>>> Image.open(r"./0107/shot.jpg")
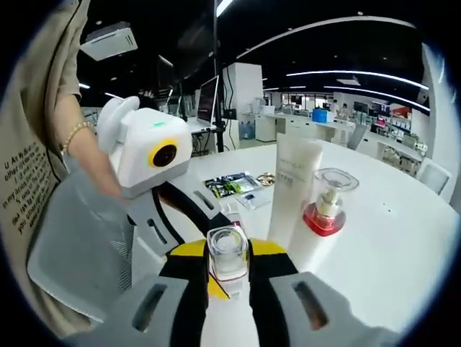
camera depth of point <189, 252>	9 cm
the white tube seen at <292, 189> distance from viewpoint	15 cm
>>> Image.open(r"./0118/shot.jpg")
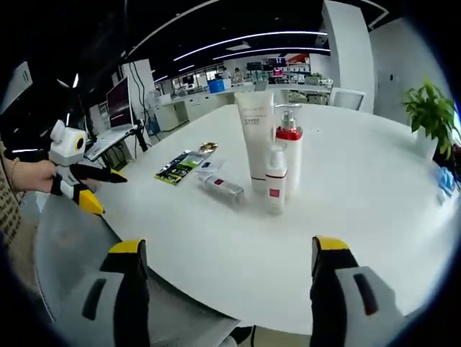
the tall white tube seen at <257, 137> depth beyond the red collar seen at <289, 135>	3 cm
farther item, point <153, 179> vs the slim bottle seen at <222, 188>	point <153, 179>
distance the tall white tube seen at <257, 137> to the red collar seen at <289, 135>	5 cm
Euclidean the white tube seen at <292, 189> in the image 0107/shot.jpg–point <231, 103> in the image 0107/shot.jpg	481 cm
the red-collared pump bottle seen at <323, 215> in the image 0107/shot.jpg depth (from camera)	11 cm
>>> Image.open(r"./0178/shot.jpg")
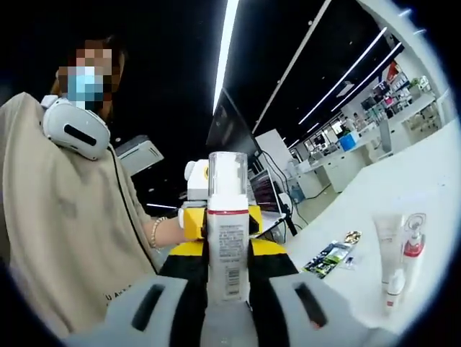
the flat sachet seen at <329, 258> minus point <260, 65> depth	-176 cm
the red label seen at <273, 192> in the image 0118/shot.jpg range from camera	21 cm
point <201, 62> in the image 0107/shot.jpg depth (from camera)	51 cm
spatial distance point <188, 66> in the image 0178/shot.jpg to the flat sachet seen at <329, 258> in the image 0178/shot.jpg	230 cm
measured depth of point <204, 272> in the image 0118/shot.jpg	18 cm
